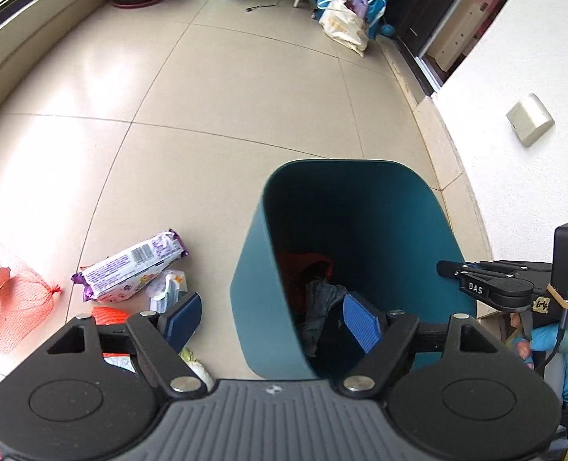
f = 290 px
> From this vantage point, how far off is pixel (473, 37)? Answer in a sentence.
Along the camera's viewing axis, pixel (473, 37) is 0.974 metres out.
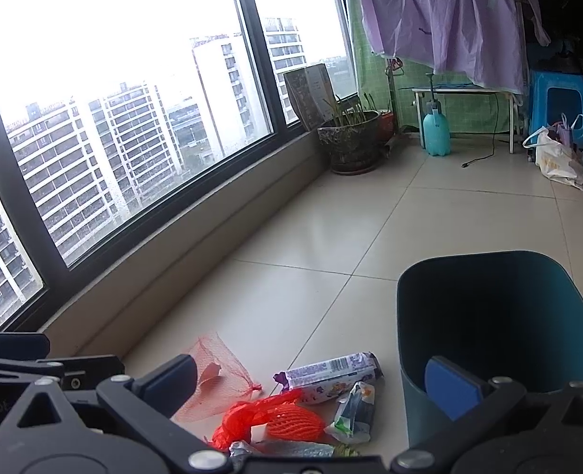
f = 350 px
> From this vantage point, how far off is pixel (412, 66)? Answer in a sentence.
Along the camera's viewing axis, pixel (412, 66) is 1.542 metres out.
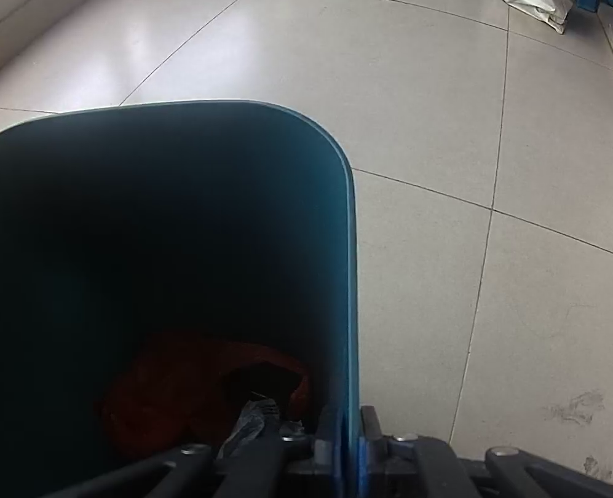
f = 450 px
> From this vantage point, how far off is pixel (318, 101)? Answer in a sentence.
Along the camera's viewing axis, pixel (318, 101) is 0.647 metres out.
